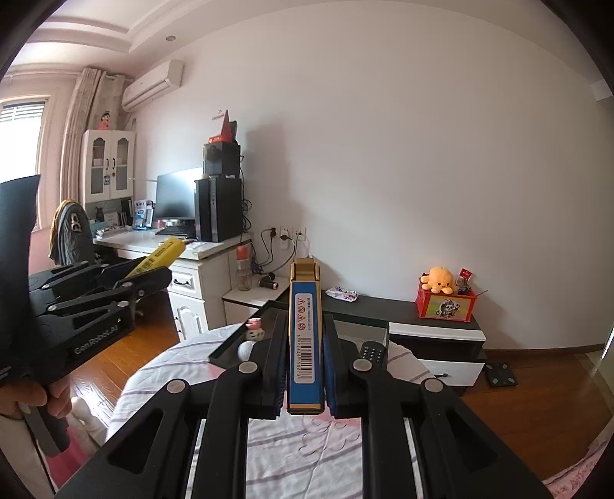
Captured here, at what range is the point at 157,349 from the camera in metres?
1.35

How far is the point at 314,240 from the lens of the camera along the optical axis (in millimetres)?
1443

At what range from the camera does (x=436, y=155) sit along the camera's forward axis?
108.9cm

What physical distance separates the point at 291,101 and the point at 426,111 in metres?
0.83

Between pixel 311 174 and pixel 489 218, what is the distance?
3.697 feet

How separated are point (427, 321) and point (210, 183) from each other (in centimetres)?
138.2

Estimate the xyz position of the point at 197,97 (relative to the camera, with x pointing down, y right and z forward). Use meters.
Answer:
(-1.341, -0.853, 1.430)

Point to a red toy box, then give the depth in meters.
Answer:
(445, 305), 1.083 meters

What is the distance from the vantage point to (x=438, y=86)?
94.8cm

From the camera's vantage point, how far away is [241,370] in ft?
0.24

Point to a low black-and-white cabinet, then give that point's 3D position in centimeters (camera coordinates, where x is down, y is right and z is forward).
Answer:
(434, 330), at (34.1, 66.3, 102.7)

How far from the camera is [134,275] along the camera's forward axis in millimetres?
143

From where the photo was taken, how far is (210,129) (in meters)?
1.20

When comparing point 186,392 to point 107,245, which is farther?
point 107,245

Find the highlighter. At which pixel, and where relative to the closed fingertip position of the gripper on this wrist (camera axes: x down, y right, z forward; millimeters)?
(161,255), offset (-43, -120, 47)

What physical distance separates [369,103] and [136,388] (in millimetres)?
1574

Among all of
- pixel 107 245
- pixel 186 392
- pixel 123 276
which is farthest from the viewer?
pixel 107 245

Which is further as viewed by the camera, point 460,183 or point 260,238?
point 260,238

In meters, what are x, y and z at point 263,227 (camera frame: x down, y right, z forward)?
(-0.232, -0.252, 1.524)

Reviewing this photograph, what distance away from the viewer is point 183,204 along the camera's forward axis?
149.7 centimetres
